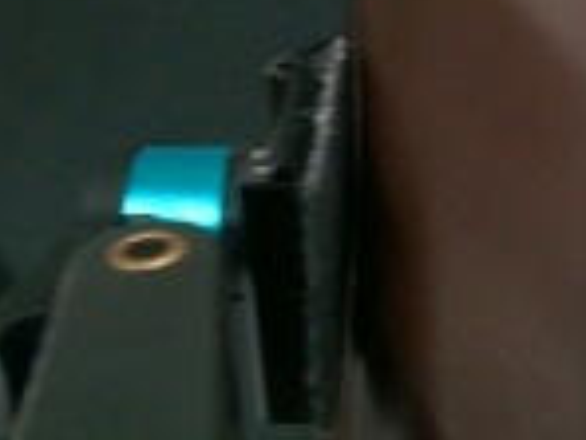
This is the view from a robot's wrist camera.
Compute the norm of the vector from the spot at (219, 168) to the spot at (417, 144). I need it in centimeters. Close to 2.1 cm.
Need the closer of the spot at (322, 17) and the spot at (108, 342) to the camera. That's the spot at (108, 342).
Say the depth of the spot at (73, 315). I need it in centimeters. Estimated at 7.1 cm.
Which has the larger depth value, the spot at (219, 168) or the spot at (9, 140)? The spot at (9, 140) is the more distant one.
How far away from the viewer does the spot at (417, 144) sit (centimeters)? The depth is 9.3 cm.
From this vantage point, how far off is the spot at (199, 295) (centimeters)? About 7.1 cm.
Kindly provide the distance between the spot at (322, 17) and the spot at (199, 295). I need it in centimeters. Around 13.9 cm, point to point.
From the spot at (108, 342), how far is the spot at (9, 140) (centimeters)? Best guess: 14.9 cm.
